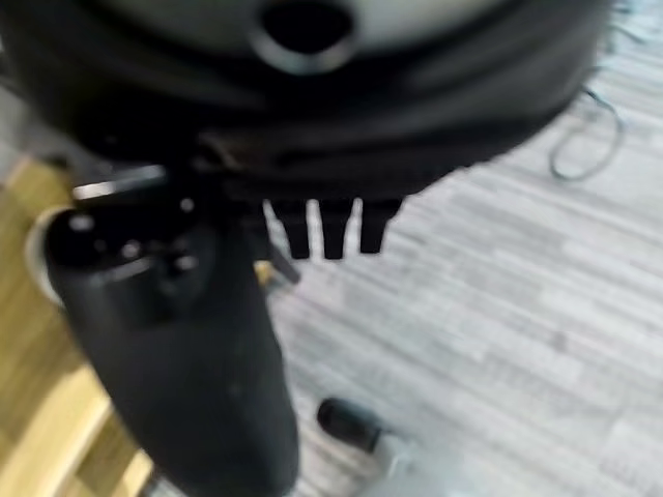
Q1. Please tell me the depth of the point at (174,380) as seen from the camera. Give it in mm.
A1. 62 millimeters

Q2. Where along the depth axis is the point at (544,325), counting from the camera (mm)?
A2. 545 millimeters

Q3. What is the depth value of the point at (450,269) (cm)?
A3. 60.4 centimeters

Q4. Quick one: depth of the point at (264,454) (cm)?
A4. 8.0 centimeters

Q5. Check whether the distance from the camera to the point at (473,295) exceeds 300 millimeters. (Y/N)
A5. Y

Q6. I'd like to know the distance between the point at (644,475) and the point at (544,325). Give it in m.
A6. 0.251 meters

